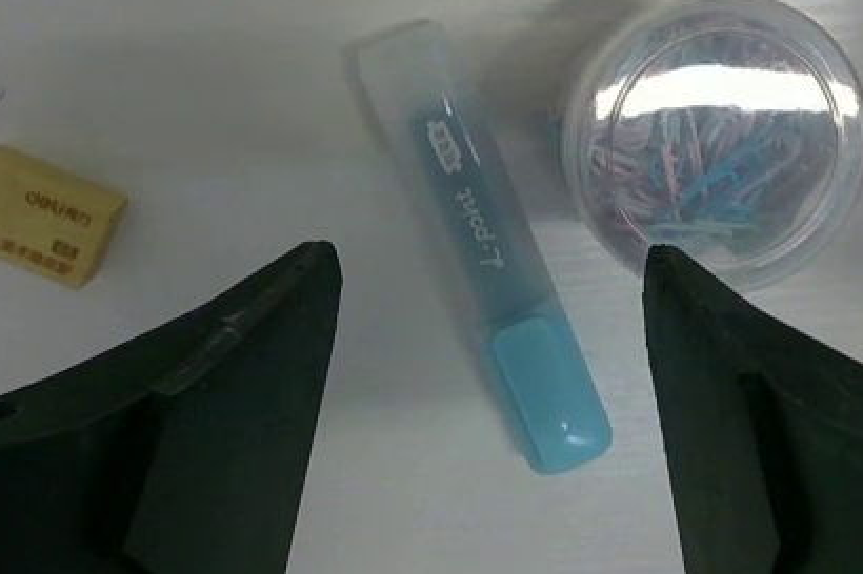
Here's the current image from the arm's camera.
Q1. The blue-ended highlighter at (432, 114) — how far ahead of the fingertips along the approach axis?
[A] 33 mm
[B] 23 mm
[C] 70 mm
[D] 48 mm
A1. D

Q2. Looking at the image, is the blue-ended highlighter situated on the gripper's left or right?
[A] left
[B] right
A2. A

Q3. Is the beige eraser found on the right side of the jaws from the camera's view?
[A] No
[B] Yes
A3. A

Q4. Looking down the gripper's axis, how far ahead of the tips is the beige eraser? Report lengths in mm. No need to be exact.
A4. 27 mm

